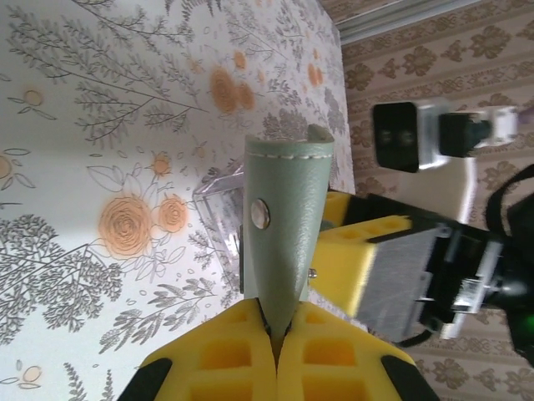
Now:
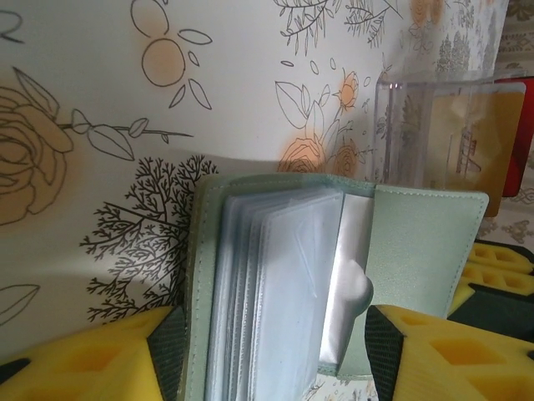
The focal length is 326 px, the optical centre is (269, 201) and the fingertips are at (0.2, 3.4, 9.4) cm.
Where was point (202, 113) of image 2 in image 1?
[28, 190]
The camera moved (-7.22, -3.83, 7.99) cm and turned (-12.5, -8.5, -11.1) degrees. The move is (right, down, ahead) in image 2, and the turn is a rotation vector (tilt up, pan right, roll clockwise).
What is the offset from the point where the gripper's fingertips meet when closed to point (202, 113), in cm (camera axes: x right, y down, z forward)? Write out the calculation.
In image 1: (28, 190)
Lens distortion: small
With the camera's turn undone = (28, 190) rotated by (12.5, 8.5, 11.1) degrees = (100, 82)
Disparity in x = 100 - 202 = -102 px
Pixels from centre = 100 - 269 = -169 px
Depth = (focal length * move right - pixels from centre * move ahead) / disparity = (326 * (-7.22) - (-169) * 7.99) / (-102) = (-2353.72 - (-1350.31)) / (-102) = -1003.41 / (-102) = 9.8 cm
Right of the camera = (x - centre x) * depth / focal length = (202 - 269) * 9.8 / 326 = -2.0 cm
Down from the camera = (y - centre y) * depth / focal length = (113 - 201) * 9.8 / 326 = -2.6 cm
From the fingertips = (right, down, depth) - fingertips = (-2.0, -2.6, 9.8) - (0.2, 3.4, 9.4) = (-2.2, -6.0, 0.4) cm
Would closing now pinch that exact spot? no
